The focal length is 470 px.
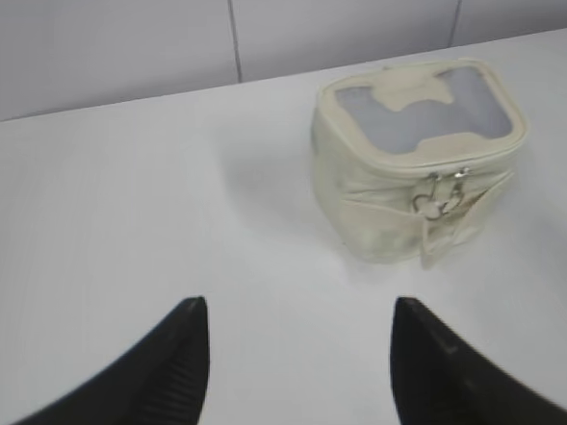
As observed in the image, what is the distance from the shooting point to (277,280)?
49.5cm

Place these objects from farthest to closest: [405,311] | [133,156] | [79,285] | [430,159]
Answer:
[133,156] > [79,285] > [430,159] > [405,311]

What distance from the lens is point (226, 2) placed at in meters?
0.670

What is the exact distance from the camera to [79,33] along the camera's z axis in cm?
63.4

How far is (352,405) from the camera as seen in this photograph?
0.409 meters

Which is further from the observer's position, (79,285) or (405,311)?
(79,285)

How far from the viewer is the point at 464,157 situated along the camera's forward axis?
0.406 m

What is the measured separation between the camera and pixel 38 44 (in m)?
0.627

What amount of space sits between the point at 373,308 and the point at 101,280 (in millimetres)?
281

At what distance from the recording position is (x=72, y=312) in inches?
18.77

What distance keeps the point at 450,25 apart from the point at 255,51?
35.4 centimetres

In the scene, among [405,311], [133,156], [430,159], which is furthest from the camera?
[133,156]

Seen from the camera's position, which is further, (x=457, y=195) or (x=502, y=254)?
(x=502, y=254)

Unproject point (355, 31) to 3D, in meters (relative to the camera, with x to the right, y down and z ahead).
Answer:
(0.119, -0.299, 0.774)

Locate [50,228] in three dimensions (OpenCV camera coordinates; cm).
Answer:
(-26.7, 1.8, 55.2)

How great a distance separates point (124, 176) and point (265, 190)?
182mm

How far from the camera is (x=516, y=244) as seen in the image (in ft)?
1.700

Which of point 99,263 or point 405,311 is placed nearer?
point 405,311

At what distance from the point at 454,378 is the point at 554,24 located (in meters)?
1.026

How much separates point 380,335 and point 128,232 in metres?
0.299

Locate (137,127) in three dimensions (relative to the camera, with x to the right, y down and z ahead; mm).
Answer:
(-207, -121, 673)

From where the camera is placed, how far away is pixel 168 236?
0.539 metres

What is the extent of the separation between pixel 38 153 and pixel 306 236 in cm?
38.4
